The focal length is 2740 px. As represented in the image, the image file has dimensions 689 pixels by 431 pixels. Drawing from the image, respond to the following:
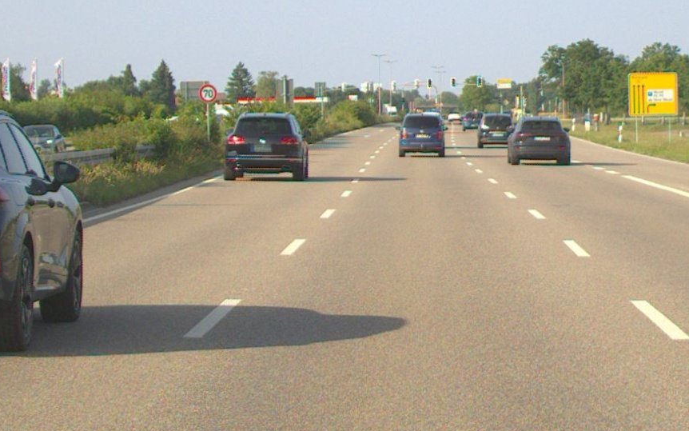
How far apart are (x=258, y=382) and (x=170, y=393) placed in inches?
30.4

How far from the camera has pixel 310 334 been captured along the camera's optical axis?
19066mm

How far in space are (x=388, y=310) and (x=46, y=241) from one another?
5.39m

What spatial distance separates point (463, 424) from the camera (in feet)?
44.9

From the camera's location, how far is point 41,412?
1411cm

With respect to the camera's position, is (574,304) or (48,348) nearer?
(48,348)

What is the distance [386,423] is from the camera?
1367cm

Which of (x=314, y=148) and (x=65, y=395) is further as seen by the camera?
(x=314, y=148)

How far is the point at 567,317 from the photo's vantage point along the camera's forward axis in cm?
2076

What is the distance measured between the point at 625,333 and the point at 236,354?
3074mm

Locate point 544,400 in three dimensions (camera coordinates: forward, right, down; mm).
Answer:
(14755, 1078, 991)

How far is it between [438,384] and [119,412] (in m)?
2.29

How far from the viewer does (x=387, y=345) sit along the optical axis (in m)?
18.3

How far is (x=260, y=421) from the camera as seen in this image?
13793 millimetres

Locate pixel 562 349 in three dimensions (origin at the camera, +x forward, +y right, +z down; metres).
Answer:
(18.04, 1.43, 0.88)

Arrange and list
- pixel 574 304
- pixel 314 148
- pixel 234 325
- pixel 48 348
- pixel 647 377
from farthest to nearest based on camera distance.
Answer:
pixel 314 148 > pixel 574 304 > pixel 234 325 > pixel 48 348 > pixel 647 377

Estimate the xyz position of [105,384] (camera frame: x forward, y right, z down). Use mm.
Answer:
(15606, -1355, 948)

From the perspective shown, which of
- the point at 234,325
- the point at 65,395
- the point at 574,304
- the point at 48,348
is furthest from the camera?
the point at 574,304

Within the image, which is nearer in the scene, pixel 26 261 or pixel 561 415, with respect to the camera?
pixel 561 415

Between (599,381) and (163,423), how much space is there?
319 cm

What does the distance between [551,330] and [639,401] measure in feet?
14.8

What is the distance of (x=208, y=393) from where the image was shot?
1514cm

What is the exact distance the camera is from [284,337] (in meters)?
18.9
